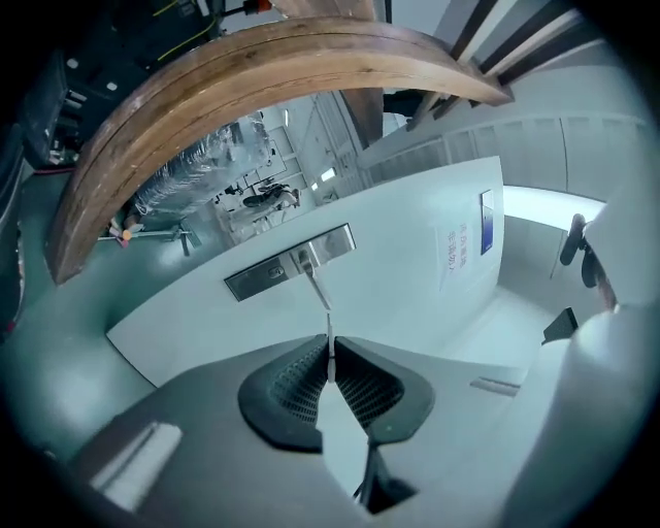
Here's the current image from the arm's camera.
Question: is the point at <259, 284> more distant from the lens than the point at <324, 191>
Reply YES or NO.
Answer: NO

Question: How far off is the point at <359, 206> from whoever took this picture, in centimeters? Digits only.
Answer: 35.6

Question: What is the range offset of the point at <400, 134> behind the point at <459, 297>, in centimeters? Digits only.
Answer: 62.1

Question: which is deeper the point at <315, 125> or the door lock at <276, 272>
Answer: point at <315, 125>

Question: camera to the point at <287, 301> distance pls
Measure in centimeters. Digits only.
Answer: 39.0

